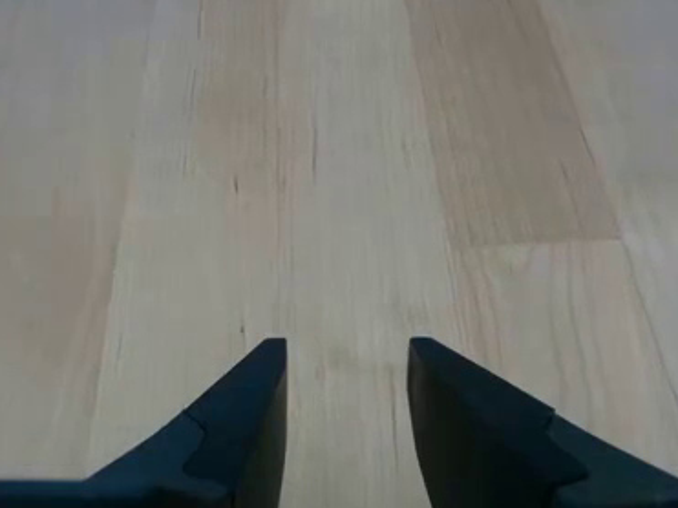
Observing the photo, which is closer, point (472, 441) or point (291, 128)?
point (472, 441)

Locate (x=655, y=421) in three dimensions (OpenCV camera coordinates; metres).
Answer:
(0.073, 0.039, 0.143)

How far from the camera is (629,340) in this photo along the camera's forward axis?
0.153m

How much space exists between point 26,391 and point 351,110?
12.7 cm

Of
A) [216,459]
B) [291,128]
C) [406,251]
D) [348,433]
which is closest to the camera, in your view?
[216,459]

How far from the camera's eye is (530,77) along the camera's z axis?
7.84 inches

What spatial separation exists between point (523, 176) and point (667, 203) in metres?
0.040

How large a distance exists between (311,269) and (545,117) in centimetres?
9.0

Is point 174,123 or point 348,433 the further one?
point 174,123

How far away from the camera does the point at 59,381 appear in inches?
5.78

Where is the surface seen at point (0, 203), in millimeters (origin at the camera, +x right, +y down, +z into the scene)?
(-105, -16, 175)

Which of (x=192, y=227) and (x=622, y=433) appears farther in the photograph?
(x=192, y=227)

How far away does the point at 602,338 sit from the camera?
0.153 meters

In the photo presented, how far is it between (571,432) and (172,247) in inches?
4.86

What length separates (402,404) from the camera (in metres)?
0.145

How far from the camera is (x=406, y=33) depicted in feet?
0.692

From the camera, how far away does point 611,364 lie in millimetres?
150

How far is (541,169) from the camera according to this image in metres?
0.180

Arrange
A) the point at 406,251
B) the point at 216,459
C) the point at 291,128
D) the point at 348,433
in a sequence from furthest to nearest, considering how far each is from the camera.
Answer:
the point at 291,128 → the point at 406,251 → the point at 348,433 → the point at 216,459

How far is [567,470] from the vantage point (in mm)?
63

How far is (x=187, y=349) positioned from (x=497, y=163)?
0.105 metres

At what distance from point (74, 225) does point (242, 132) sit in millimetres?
60

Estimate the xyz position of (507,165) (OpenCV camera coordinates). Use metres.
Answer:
(0.049, -0.026, 0.181)
